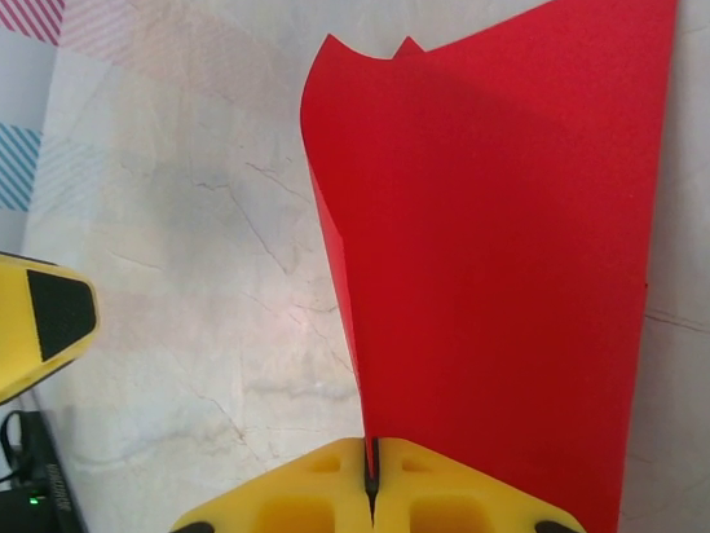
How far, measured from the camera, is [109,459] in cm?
29.5

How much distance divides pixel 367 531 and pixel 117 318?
0.281 metres

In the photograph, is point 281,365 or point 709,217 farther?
point 281,365

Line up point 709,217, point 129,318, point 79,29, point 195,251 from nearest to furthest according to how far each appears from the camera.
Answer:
point 709,217
point 195,251
point 129,318
point 79,29

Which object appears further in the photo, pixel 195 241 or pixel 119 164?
pixel 119 164

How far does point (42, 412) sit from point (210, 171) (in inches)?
12.08

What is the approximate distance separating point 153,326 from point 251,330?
9.3 cm

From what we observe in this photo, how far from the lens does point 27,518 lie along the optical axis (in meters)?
0.325

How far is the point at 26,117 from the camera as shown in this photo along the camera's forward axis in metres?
0.509

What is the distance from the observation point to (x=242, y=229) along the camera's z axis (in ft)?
0.682

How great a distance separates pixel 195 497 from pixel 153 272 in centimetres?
11.6

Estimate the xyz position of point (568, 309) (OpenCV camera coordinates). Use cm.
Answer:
(4.4, 0.9, 10.4)

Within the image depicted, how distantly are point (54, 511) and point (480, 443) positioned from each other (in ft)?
1.111

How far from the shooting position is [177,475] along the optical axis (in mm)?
231

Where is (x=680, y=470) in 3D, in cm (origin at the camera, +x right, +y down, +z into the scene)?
(6.0, 3.7, 9.0)

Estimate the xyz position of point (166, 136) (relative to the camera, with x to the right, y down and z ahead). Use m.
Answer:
(-0.100, -0.069, 0.272)

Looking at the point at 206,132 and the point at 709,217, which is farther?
the point at 206,132

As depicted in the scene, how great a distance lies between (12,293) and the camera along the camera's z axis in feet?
0.519

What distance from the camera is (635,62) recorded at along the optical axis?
10.0 cm

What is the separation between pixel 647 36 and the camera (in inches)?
3.90

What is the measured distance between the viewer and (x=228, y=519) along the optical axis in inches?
2.50

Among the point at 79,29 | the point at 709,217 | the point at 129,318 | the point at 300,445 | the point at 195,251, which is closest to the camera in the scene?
the point at 709,217

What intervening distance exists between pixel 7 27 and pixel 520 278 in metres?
0.556
